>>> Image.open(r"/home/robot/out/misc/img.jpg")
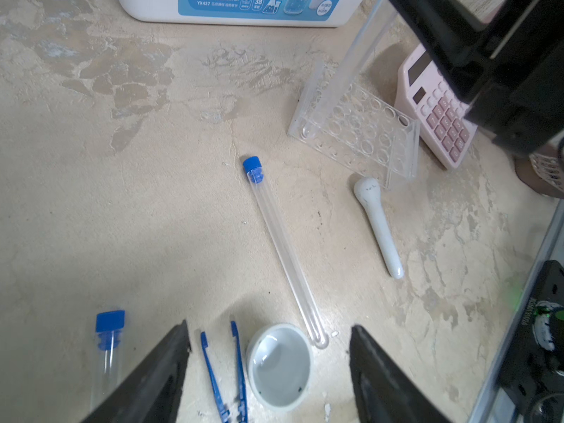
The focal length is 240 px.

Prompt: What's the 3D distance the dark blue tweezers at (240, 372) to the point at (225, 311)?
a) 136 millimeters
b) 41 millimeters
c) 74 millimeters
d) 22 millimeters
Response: b

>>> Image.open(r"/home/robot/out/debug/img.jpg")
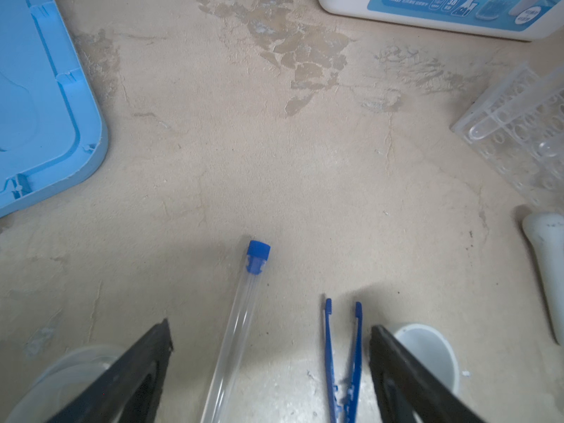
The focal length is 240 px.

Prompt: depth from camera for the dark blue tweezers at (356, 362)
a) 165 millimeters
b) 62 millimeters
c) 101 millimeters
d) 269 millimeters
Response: a

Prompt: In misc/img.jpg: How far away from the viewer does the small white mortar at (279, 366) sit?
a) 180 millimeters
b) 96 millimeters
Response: a

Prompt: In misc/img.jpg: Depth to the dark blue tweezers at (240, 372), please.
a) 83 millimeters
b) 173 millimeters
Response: b

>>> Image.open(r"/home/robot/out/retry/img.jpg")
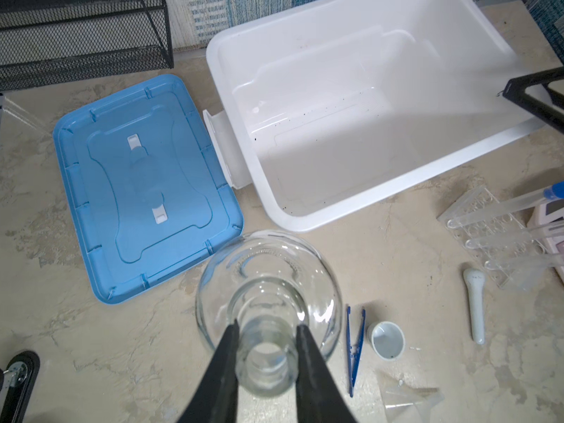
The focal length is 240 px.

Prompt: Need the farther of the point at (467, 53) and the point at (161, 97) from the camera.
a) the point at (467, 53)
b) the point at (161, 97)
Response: b

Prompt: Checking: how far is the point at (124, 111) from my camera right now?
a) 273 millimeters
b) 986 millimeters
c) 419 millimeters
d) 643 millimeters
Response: c

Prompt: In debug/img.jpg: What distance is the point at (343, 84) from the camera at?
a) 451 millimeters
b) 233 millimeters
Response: b

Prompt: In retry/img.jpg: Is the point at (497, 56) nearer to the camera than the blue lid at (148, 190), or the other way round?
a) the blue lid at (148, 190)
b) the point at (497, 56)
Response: b

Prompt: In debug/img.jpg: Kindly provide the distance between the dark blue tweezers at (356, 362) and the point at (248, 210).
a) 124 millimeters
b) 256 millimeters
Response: a

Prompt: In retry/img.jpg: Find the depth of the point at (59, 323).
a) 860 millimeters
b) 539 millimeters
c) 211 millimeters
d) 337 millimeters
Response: d

